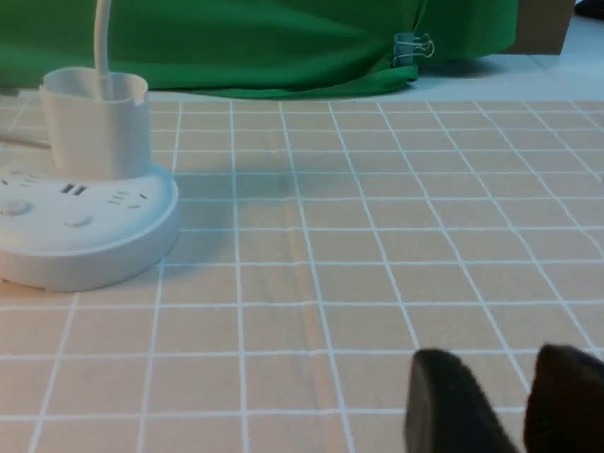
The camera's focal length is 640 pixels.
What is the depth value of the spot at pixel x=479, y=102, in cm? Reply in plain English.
From the lens, the spot at pixel x=479, y=102 is about 66.8 centimetres away.
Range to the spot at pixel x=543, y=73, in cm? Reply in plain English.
The distance from the camera to the spot at pixel x=543, y=73 is 74.7 centimetres.
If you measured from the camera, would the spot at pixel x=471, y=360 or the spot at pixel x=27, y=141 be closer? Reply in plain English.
Comparing how far the spot at pixel x=471, y=360 and the spot at pixel x=27, y=141 are from the camera, the nearer is the spot at pixel x=471, y=360.
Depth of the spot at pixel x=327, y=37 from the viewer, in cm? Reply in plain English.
The spot at pixel x=327, y=37 lies at roughly 63.4 centimetres from the camera.
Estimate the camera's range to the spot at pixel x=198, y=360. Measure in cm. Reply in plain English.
The camera sees the spot at pixel x=198, y=360 at a depth of 34.4 centimetres.
